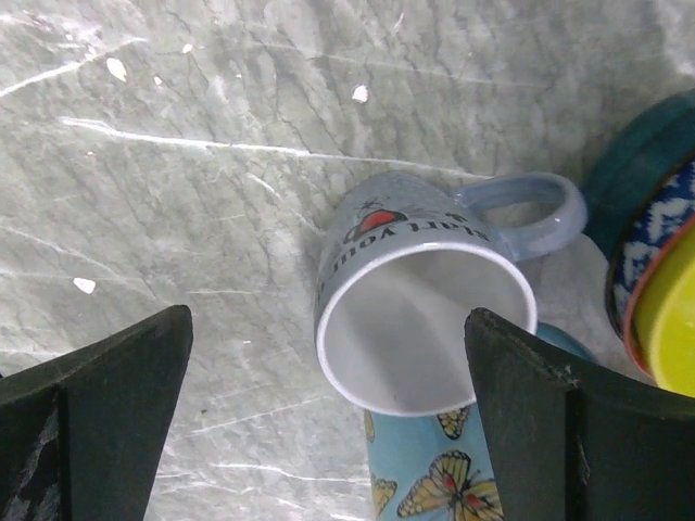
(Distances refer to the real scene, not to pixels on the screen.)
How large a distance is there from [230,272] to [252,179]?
51 millimetres

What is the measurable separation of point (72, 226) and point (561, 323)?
25.7 centimetres

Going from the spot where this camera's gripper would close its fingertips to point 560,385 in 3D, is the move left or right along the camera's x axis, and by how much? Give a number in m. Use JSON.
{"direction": "right", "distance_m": 0.044}

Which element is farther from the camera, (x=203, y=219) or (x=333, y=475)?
(x=333, y=475)

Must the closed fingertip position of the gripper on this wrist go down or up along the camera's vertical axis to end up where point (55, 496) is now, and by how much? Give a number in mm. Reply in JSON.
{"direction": "down", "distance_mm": 23}

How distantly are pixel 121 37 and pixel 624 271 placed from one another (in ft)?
0.658

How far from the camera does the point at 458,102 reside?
0.196 m

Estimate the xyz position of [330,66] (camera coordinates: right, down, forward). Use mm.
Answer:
(-7, -76, 185)

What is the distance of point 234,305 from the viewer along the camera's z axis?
0.242m

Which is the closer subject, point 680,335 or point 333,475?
point 680,335

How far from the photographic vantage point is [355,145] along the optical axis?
20.3 cm

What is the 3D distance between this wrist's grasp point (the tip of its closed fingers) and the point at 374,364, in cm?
3.3

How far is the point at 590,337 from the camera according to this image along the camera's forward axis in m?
0.272

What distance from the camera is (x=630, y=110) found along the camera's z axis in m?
0.203

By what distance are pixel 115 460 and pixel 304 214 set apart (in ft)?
0.450

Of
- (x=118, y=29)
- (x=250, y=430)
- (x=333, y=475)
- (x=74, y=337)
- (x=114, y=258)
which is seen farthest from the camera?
(x=333, y=475)

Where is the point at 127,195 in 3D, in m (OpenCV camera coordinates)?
(-0.097, -0.029, 0.207)

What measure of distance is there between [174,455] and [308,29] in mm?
264

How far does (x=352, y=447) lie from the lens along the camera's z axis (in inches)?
12.19

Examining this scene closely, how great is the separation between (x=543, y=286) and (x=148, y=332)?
203 millimetres

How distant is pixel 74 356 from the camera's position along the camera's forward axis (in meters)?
0.101

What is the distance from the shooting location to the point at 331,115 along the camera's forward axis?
7.68 inches

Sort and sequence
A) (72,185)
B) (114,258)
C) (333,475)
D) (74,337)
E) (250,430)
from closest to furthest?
(72,185) → (114,258) → (74,337) → (250,430) → (333,475)

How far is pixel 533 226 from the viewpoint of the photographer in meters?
0.154

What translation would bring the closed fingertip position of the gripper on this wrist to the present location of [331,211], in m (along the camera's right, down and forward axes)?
(-0.001, -0.041, 0.068)

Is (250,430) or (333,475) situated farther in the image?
(333,475)

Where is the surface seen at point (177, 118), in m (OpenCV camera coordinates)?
(-0.070, -0.058, 0.191)
